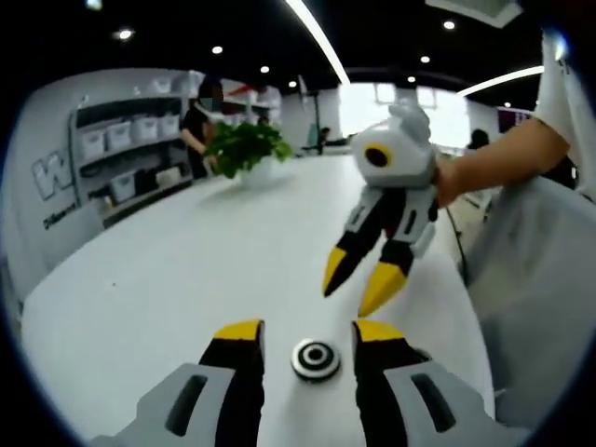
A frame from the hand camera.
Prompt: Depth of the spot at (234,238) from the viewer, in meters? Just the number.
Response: 0.396

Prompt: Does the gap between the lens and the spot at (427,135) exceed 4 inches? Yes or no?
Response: Yes

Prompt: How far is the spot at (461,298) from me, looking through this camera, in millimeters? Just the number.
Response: 188

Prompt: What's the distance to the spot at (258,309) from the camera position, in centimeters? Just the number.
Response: 22.2

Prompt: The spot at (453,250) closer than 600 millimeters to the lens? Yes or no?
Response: Yes

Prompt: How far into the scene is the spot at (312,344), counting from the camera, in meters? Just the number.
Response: 0.154

